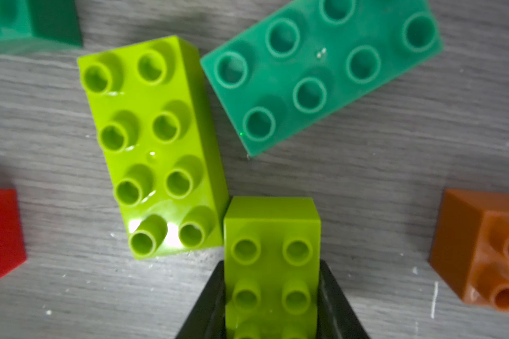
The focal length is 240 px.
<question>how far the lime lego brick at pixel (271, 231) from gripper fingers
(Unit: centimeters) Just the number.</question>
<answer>2.9</answer>
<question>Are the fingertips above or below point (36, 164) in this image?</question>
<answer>below</answer>
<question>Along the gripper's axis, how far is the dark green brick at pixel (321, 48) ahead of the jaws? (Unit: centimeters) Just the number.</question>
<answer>0.9</answer>
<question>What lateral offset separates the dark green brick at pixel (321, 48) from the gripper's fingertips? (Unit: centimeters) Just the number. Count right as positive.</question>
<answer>1.3</answer>
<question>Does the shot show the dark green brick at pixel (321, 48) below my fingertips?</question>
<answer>no</answer>
